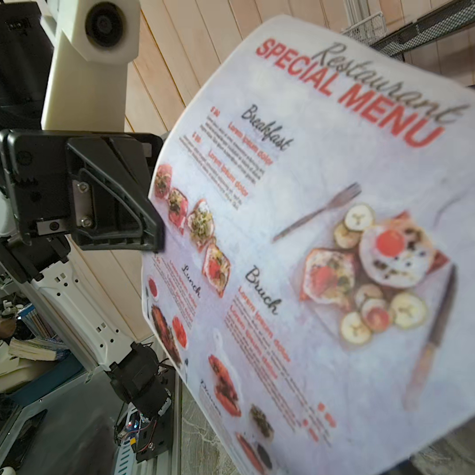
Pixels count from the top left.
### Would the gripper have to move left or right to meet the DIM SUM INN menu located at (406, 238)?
Right.

